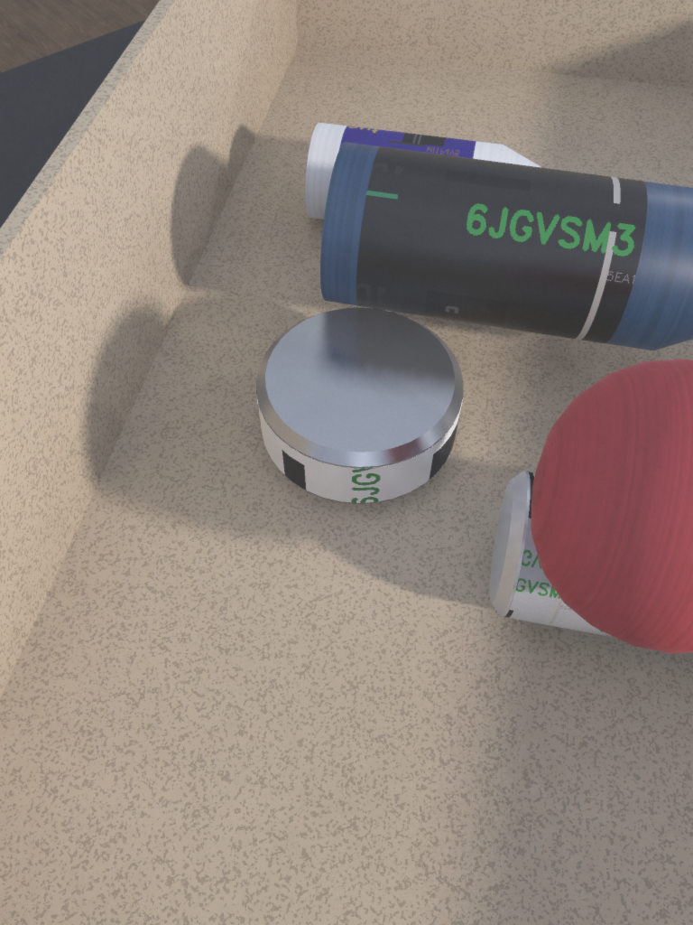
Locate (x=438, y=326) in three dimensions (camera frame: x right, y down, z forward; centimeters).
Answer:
(4.5, -6.6, 37.6)

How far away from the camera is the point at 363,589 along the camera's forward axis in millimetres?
296

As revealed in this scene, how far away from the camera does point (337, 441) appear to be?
29.3 cm

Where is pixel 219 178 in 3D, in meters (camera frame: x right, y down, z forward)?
(-0.068, -0.152, 0.412)

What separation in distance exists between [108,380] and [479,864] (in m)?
0.226

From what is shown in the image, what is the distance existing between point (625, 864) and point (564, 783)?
0.029 metres

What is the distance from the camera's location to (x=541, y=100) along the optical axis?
1.605ft

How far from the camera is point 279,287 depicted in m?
0.391

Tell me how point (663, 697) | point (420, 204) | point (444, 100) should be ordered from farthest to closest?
point (444, 100) → point (420, 204) → point (663, 697)

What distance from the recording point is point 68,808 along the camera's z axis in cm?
25.2

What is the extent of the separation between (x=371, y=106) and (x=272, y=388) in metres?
0.267

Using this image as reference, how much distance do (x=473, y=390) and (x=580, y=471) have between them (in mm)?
165

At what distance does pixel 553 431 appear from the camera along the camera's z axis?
0.703 feet

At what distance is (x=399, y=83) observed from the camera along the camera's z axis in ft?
1.640

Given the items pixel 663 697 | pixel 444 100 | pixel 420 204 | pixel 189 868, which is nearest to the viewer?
pixel 189 868

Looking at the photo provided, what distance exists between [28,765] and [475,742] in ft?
0.497

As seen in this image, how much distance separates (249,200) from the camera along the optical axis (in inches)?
16.95

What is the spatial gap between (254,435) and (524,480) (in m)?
0.126

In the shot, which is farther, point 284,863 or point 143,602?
point 143,602

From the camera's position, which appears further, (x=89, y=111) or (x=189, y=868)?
(x=89, y=111)

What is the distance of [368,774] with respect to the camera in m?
0.258

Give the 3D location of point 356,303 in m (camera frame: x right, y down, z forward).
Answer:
(0.004, -0.068, 0.326)
